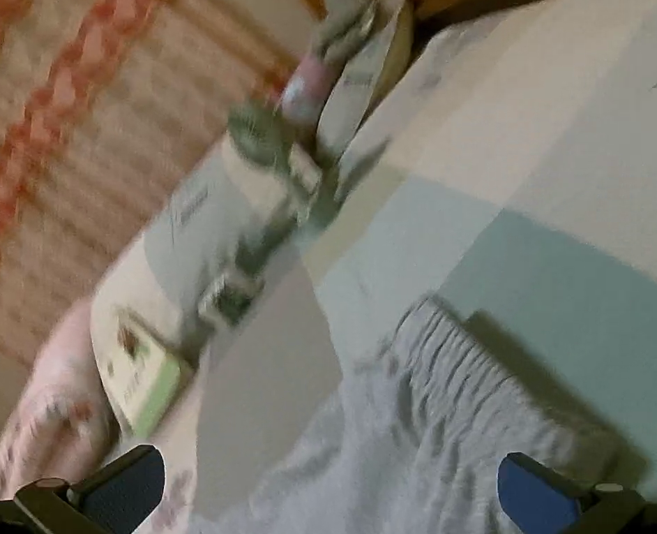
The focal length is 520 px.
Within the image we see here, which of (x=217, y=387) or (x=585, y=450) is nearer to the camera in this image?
(x=585, y=450)

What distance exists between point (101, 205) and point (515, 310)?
2.582 meters

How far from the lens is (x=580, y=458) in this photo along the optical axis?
5.78 inches

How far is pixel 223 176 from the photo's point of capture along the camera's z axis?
0.909 m

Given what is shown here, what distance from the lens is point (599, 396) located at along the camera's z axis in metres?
0.183

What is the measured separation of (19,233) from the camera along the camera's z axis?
7.969ft

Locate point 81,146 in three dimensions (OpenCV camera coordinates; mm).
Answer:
(-1249, -644, 2391)

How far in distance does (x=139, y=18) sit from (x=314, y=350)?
7.938ft

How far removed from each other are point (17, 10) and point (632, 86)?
287.4cm

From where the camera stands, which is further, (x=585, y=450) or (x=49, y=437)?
(x=49, y=437)

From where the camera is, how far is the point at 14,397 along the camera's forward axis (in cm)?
265.5

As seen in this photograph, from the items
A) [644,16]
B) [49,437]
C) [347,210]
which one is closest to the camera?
[644,16]

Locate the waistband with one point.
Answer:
(463, 357)

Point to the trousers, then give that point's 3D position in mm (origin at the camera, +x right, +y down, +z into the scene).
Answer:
[351, 482], at (13, 117, 266)

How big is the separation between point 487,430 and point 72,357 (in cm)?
119.6

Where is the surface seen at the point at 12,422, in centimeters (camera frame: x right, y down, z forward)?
(-83.8, 38.2, 113.9)

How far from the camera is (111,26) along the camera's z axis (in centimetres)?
225.4

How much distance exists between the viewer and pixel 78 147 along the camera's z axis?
2.387m

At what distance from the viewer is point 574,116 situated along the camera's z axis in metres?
0.335
